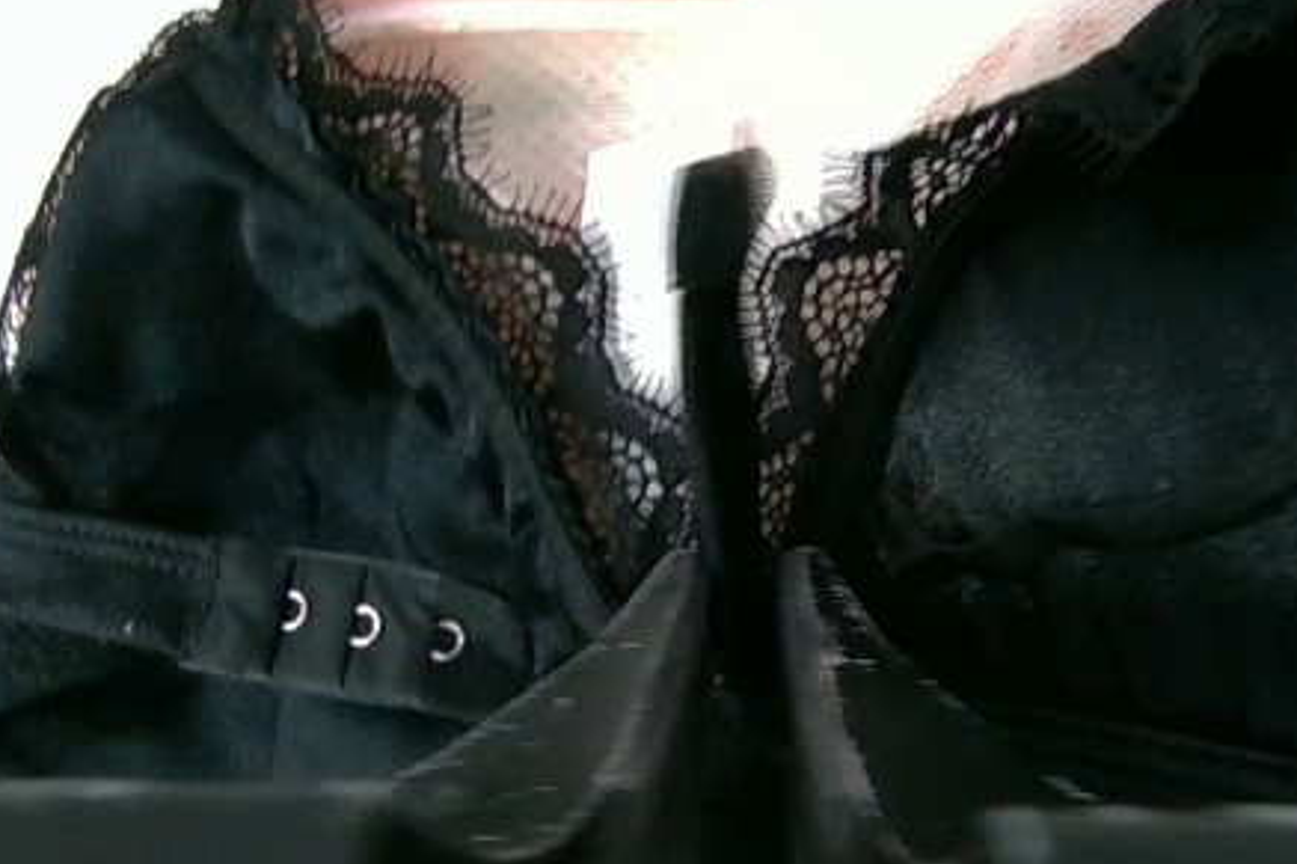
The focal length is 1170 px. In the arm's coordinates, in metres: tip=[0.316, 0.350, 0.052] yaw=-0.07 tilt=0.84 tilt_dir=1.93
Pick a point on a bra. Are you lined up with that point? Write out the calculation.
Bra: pixel (1248, 357)
Going straight down, the gripper lands at: (742, 580)
Error right in the picture ~ 0.058 m
Error up in the picture ~ 0.031 m
Picture right, in the arm's axes = (cos(yaw), sin(yaw)) = (cos(-0.07), sin(-0.07)) = (0.998, -0.070)
Picture up, in the arm's axes = (-sin(yaw), cos(yaw)) = (0.070, 0.998)
Move = error right * picture right + error up * picture up = 0.058 * (0.998, -0.070) + 0.031 * (0.070, 0.998) = (0.060, 0.027) m
Target = tip + move = (0.316, 0.350) + (0.060, 0.027) = (0.376, 0.377) m
Length of the move = sqrt(0.060**2 + 0.027**2) = 0.066 m
Lined up (within 0.02 m)? 0.066 >= 0.02, so no
